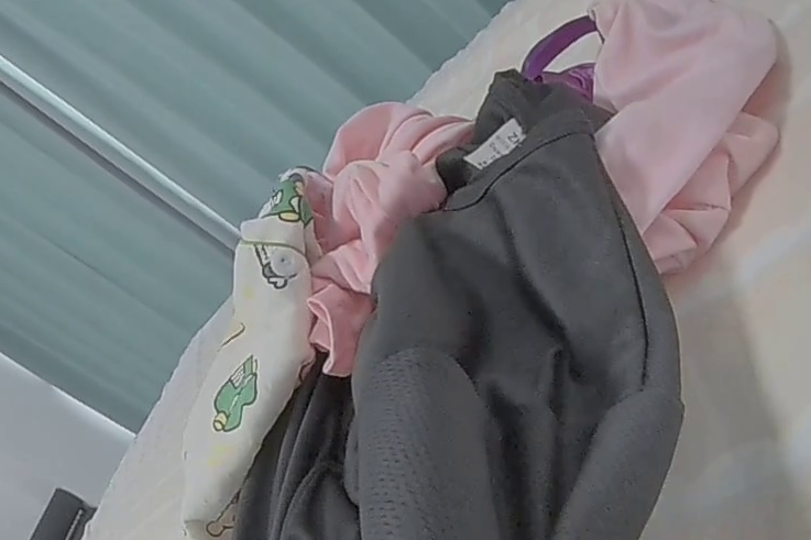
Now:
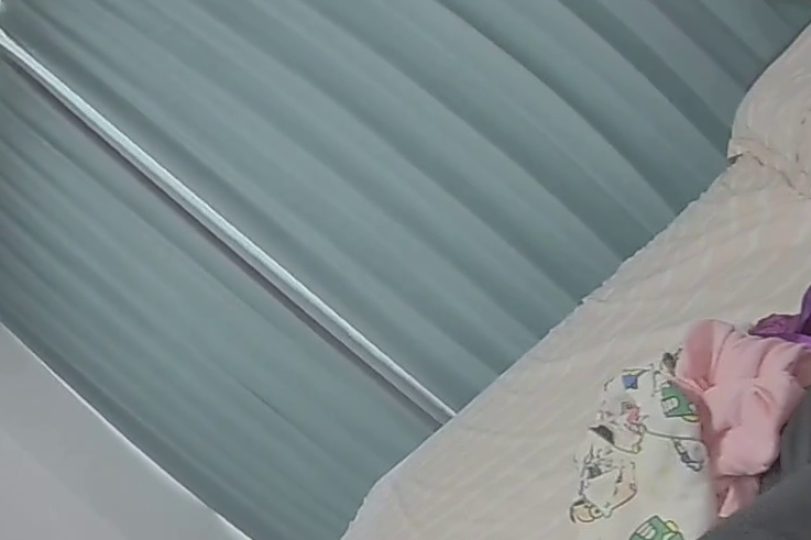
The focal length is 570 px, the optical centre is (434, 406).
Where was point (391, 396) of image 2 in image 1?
[201, 238]
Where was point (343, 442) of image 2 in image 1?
[168, 298]
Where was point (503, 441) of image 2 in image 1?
hidden
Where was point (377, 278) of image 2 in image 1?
[179, 113]
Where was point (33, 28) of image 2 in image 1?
out of view
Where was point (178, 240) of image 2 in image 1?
out of view
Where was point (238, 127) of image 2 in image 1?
out of view
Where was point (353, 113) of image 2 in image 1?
out of view
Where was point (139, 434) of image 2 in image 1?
out of view
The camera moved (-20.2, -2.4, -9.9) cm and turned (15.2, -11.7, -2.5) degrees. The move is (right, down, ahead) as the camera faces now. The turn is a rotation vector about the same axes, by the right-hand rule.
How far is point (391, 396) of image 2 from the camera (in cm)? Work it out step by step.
Match in image 1: (201, 238)
Lens distortion: too large to triangulate
Depth ≈ 217.7 cm
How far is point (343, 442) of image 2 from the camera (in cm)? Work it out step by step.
Match in image 1: (168, 298)
Lens distortion: too large to triangulate
Depth ≈ 242.6 cm
